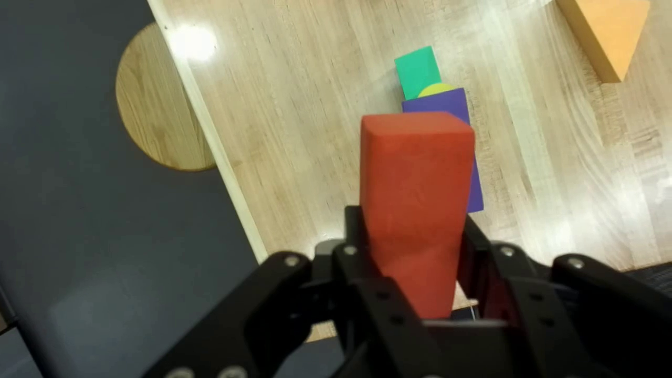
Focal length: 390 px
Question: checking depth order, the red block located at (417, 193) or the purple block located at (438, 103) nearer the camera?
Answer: The red block, it seems.

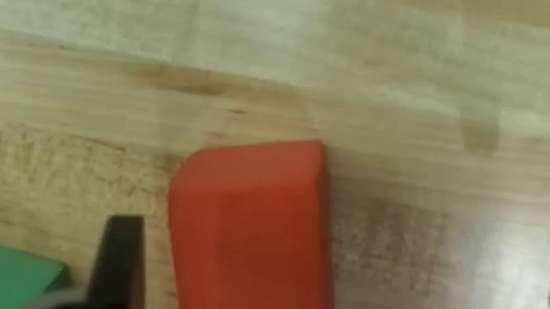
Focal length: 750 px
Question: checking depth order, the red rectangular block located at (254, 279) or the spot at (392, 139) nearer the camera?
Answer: The red rectangular block located at (254, 279), it seems.

